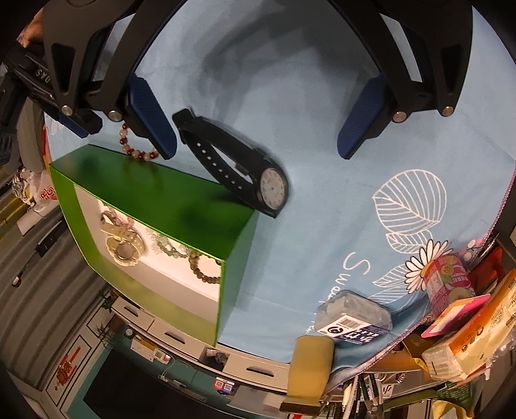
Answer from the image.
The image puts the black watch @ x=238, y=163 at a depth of 13 cm.
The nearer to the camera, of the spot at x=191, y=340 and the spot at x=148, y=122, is the spot at x=148, y=122.
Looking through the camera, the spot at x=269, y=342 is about 33 cm away.
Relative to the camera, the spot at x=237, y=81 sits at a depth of 12 cm.
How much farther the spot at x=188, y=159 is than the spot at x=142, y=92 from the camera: 10 cm.
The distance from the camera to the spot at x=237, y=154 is 13 cm.
